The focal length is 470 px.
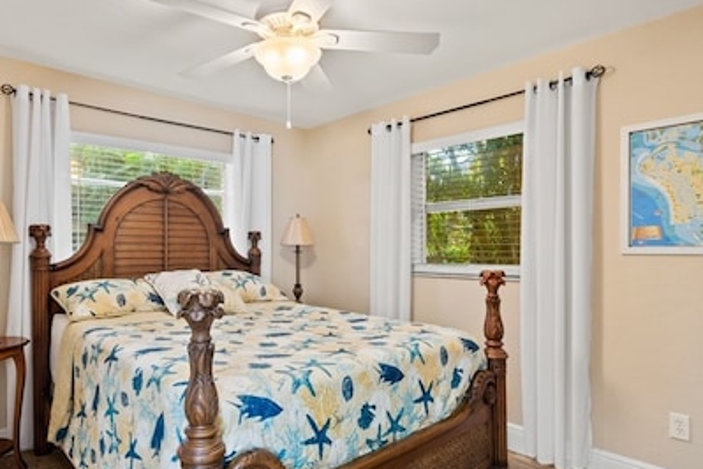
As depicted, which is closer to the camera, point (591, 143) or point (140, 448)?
point (140, 448)

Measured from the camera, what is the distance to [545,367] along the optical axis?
2.95 m

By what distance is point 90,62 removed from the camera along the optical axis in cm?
292

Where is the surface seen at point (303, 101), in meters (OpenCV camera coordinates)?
(-0.41, -1.08, 3.90)

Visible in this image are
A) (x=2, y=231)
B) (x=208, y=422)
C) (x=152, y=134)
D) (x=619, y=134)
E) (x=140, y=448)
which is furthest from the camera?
(x=152, y=134)

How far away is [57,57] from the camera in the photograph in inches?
111

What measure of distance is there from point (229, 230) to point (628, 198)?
2.75 meters

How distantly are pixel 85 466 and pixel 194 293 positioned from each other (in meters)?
1.46

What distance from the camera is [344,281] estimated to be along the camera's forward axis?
4311 millimetres

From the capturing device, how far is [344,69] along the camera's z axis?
325cm

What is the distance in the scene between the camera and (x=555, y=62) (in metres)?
3.08

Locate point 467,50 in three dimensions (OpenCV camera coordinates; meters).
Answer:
(0.68, -1.11, 3.03)

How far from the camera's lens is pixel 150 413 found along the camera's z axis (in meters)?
1.54

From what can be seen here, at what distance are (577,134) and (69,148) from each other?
124 inches

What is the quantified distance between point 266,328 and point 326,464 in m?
1.08

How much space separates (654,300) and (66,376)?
318cm

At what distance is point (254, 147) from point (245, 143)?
0.10 meters

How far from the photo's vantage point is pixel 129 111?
3.36 m

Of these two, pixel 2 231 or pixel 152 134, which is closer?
pixel 2 231

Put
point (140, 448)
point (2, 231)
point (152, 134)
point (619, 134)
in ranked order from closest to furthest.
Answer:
1. point (140, 448)
2. point (2, 231)
3. point (619, 134)
4. point (152, 134)

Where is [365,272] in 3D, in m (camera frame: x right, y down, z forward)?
(0.10, 0.33, 4.13)

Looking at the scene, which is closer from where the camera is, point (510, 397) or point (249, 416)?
point (249, 416)

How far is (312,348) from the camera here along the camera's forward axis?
2.08m
